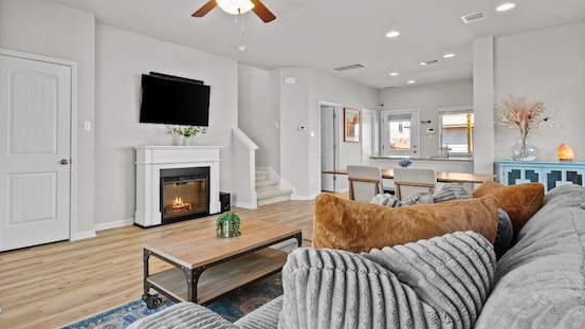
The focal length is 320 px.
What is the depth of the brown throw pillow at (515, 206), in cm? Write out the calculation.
Edge pixels: (485, 181), (528, 220)
Real span: about 21.2 cm
Span in the image = sqrt((528 - 485)^2 + (220 - 181)^2) = 58 px
Distance = focal length * real span / span in the image = 320 * 21.2 / 58 = 117.0 cm
